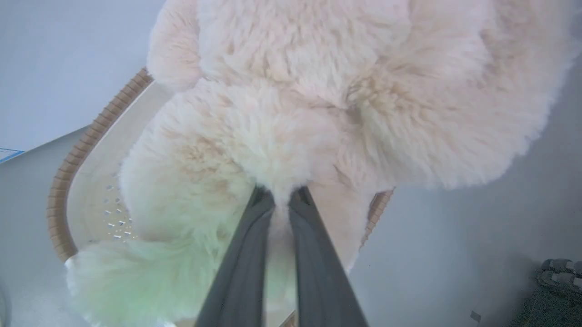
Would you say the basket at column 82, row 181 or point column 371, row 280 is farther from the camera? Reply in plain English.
I'd go with point column 371, row 280.
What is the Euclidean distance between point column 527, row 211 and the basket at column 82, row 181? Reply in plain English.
It's about 64.1 centimetres.
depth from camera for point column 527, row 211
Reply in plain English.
Around 37.0 centimetres.
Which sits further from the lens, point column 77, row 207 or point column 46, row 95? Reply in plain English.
That would be point column 46, row 95.
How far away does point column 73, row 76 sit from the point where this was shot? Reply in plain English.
It's 24.0 centimetres away.
